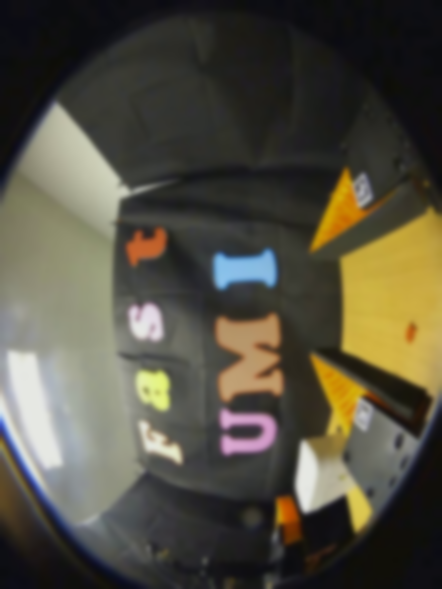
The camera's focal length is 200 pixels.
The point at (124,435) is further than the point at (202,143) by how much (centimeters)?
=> 100.6 centimetres
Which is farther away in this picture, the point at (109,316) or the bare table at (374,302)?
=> the point at (109,316)
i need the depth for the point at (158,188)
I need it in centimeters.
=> 96.8 centimetres
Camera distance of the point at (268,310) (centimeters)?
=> 79.7 centimetres
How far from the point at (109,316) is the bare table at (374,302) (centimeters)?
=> 261.1 centimetres
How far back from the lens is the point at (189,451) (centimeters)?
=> 84.3 centimetres
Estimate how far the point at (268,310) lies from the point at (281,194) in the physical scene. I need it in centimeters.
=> 53.1 centimetres
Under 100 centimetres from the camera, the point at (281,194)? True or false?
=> true
